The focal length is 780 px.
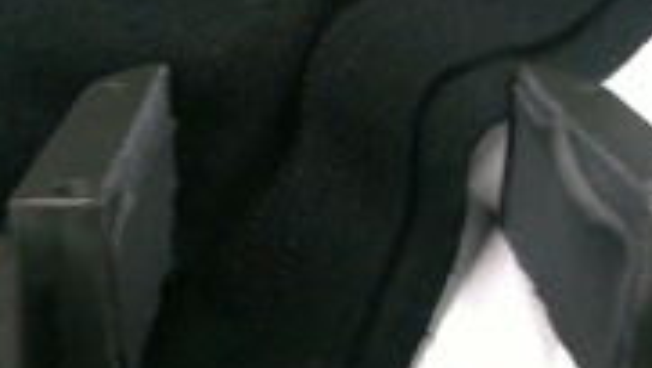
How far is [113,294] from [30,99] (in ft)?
0.177

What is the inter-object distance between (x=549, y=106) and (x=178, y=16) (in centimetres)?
6.7

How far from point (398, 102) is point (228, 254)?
0.126 ft

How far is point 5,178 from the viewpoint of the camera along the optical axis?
0.116m

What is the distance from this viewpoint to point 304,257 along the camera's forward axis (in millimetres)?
131

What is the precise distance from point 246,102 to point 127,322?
60mm

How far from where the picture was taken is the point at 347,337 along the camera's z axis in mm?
124

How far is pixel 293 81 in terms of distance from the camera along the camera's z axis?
141 millimetres

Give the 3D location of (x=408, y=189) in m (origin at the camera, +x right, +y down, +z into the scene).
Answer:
(0.013, 0.001, 0.130)

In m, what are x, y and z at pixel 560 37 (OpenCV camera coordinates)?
(0.042, -0.026, 0.143)

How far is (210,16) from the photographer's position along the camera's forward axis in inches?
5.32

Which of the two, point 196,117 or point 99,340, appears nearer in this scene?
point 99,340

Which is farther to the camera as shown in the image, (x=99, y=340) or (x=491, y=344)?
(x=491, y=344)

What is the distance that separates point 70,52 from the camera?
127mm

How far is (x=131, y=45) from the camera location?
0.429 feet

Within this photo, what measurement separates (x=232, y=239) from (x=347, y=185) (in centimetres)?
2.2

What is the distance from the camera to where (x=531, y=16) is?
14.4cm

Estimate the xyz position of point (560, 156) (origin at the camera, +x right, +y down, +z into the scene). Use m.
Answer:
(0.028, -0.003, 0.095)

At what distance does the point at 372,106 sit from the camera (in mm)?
133

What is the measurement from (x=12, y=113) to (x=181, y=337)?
44mm

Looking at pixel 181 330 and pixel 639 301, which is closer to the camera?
pixel 639 301
